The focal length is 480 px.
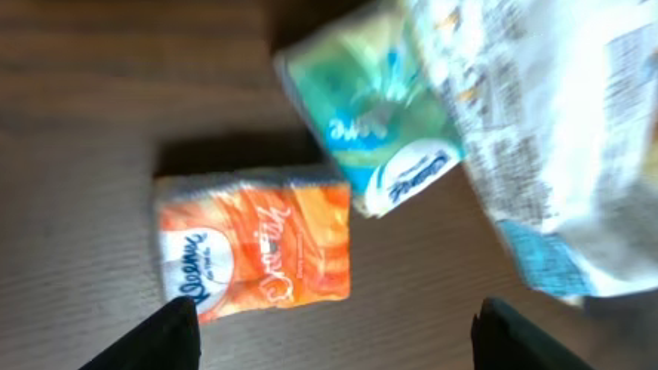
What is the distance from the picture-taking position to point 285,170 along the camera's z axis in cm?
18.6

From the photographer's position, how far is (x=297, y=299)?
0.190 m

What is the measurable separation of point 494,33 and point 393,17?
0.122 ft

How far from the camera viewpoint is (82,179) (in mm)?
179

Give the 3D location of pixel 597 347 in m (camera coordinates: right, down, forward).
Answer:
(0.176, 0.106, 0.318)

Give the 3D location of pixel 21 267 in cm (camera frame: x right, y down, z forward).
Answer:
(-11.4, 3.0, 18.1)

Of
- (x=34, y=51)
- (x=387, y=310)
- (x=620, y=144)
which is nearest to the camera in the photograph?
(x=34, y=51)

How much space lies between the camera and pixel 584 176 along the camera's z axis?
19.6cm

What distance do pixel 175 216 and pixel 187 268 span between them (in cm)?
2.0

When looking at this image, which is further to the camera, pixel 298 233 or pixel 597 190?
pixel 597 190

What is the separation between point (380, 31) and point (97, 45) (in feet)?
0.333

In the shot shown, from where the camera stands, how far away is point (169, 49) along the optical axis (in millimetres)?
177

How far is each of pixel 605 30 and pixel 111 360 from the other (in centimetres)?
17.9

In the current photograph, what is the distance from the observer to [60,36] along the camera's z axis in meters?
0.163

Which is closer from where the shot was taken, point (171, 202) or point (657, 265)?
point (171, 202)

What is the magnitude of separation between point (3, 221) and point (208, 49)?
0.097 m

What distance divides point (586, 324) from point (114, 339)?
0.898 feet

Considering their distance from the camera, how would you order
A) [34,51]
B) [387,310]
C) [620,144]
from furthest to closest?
[387,310], [620,144], [34,51]

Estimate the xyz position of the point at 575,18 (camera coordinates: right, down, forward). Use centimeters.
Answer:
(8.5, -5.8, 16.1)

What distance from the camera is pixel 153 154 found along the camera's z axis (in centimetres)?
18.6

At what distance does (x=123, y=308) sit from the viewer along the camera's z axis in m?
0.200

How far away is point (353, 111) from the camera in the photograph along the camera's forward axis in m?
0.172
